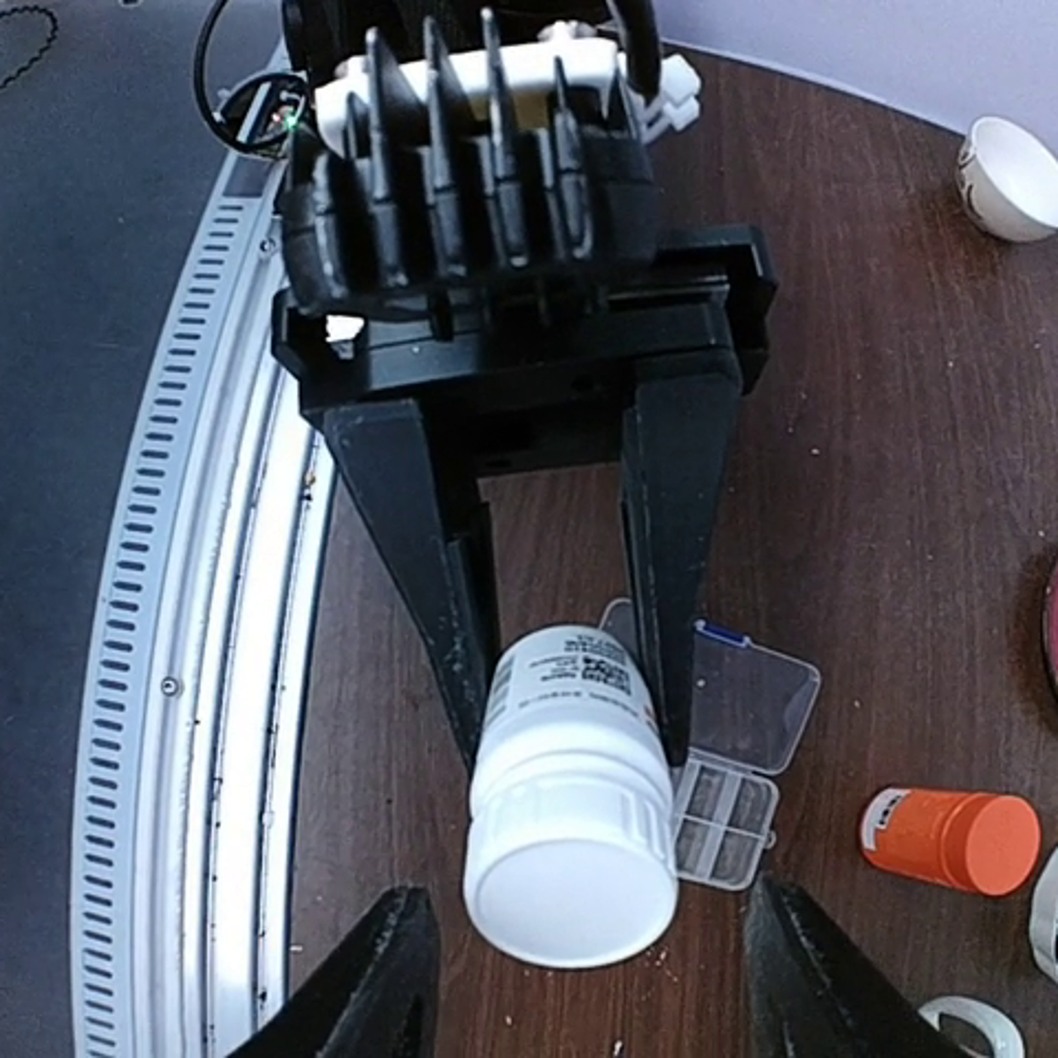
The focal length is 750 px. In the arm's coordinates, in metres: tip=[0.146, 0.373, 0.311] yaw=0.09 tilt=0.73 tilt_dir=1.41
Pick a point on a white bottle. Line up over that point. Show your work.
White bottle: pixel (567, 876)
Spot straight below the gripper: (593, 923)
Gap right in the picture ≈ -0.004 m
Gap up in the picture ≈ 0.007 m
Picture right, in the arm's axes = (cos(yaw), sin(yaw)) = (cos(0.09), sin(0.09)) = (0.996, 0.090)
Picture up, in the arm's axes = (-sin(yaw), cos(yaw)) = (-0.090, 0.996)
Move = gap right × picture right + gap up × picture up = -0.004 × (0.996, 0.090) + 0.007 × (-0.090, 0.996) = (-0.005, 0.007) m
Target = tip + move = (0.146, 0.373) + (-0.005, 0.007) = (0.141, 0.380) m
Distance to move = √((-0.005)² + 0.007²) = 0.009 m
Already lined up (within 0.02 m)? 0.009 < 0.02, so yes
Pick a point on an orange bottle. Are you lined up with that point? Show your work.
Orange bottle: pixel (975, 843)
Spot straight below the gripper: (593, 923)
Gap right in the picture ≈ 0.230 m
Gap up in the picture ≈ -0.038 m (as if seen from straight overhead; perspective puts the point's pixel above the landing spot)
Picture right, in the arm's axes = (cos(yaw), sin(yaw)) = (cos(0.09), sin(0.09)) = (0.996, 0.090)
Picture up, in the arm's axes = (-sin(yaw), cos(yaw)) = (-0.090, 0.996)
Move = gap right × picture right + gap up × picture up = 0.230 × (0.996, 0.090) + (-0.038) × (-0.090, 0.996) = (0.233, -0.017) m
Target = tip + move = (0.146, 0.373) + (0.233, -0.017) = (0.379, 0.356) m
Distance to move = √(0.233² + (-0.017)²) = 0.234 m
Lined up (within 0.02 m)? 0.234 ≥ 0.02, so no
